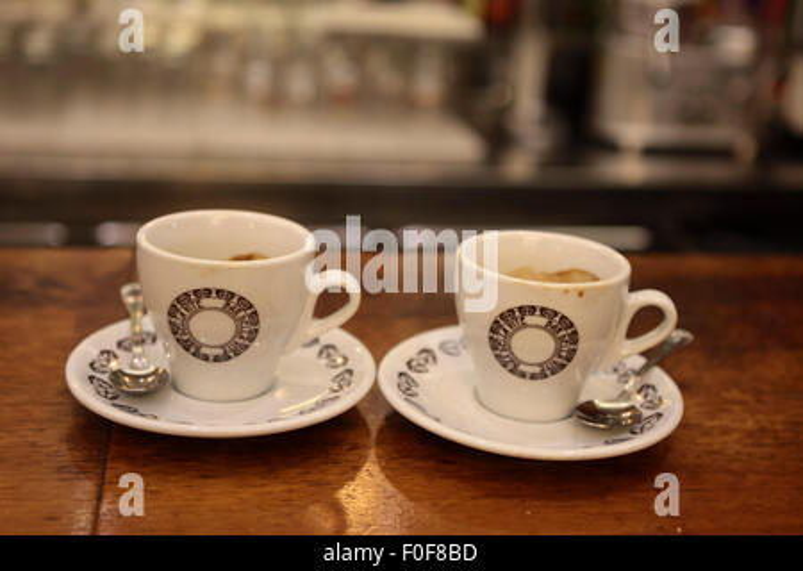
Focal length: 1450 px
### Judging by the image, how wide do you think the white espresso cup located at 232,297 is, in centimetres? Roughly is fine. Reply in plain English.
For the white espresso cup located at 232,297, the width is 8 cm.

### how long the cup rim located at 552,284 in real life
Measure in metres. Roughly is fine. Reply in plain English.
The actual length of the cup rim located at 552,284 is close to 0.07 m.

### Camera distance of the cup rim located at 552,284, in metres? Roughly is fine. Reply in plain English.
From the lens, the cup rim located at 552,284 is about 0.55 m away.

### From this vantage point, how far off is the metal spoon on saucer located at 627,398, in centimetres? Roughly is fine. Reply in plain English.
The metal spoon on saucer located at 627,398 is at a depth of 58 cm.

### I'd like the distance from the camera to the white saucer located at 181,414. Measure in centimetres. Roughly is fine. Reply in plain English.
The depth of the white saucer located at 181,414 is 55 cm.

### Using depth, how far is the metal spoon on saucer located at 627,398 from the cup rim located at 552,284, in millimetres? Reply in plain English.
Measured point to point, the metal spoon on saucer located at 627,398 and the cup rim located at 552,284 are 69 mm apart.

